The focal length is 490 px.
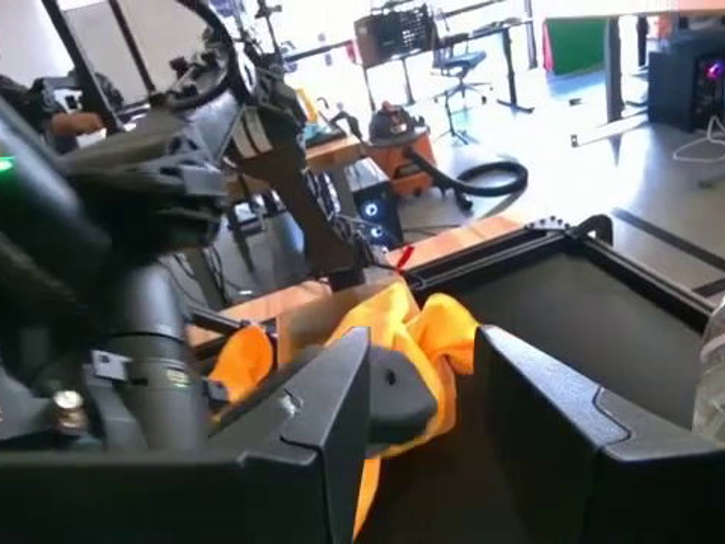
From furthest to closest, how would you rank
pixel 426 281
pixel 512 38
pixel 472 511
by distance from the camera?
pixel 512 38 > pixel 426 281 > pixel 472 511

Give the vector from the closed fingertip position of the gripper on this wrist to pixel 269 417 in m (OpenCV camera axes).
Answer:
(-0.029, 0.001, -0.041)

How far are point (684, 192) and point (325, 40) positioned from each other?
2.53 m

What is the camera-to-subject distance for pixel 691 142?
2950 millimetres

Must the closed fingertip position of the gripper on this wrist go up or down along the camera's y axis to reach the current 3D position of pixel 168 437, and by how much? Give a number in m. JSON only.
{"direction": "down", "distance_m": 0.034}

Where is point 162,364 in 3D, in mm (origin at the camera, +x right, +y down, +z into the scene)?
(-68, 32, 173)

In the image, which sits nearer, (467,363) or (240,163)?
(240,163)

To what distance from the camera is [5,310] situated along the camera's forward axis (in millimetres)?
150

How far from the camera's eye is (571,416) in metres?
0.07

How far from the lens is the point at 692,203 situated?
2.37m

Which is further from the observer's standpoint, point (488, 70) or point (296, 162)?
point (488, 70)

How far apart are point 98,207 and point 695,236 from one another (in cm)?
252.0

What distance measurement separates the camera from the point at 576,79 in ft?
14.58

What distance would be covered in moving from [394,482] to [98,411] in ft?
1.33

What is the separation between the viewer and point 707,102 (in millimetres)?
2965

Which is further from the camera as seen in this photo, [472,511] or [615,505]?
[472,511]

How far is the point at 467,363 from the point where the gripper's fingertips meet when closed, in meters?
0.46

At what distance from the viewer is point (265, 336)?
0.71 m

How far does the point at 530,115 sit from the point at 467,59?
0.75m

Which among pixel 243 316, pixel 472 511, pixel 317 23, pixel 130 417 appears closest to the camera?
pixel 130 417

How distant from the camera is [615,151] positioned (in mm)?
3168

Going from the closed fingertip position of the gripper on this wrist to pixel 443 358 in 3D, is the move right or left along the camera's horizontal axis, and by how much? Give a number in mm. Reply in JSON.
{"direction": "right", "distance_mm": 72}

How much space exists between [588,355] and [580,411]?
1.861 ft

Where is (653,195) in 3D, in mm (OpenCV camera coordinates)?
(1563, -410, 2555)

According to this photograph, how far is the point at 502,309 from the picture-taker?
0.70 metres

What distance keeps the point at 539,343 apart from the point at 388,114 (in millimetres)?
2969

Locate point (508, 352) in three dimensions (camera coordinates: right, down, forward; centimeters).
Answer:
(2.7, 1.5, 9.0)
